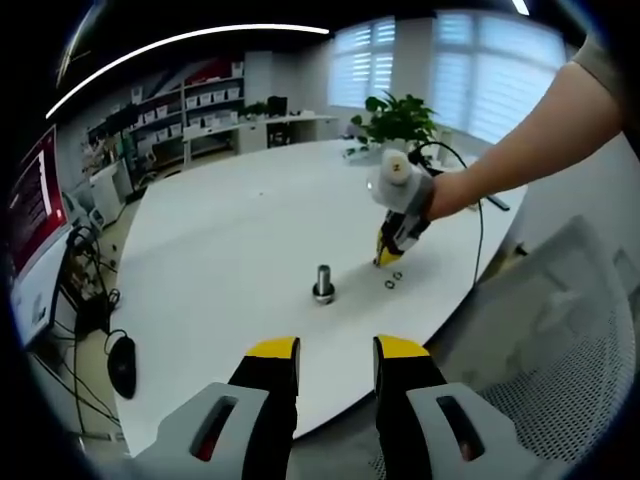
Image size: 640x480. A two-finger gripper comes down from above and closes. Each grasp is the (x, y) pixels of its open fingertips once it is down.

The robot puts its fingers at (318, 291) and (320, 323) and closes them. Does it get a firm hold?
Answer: No

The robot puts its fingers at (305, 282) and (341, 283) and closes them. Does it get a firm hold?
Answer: Yes

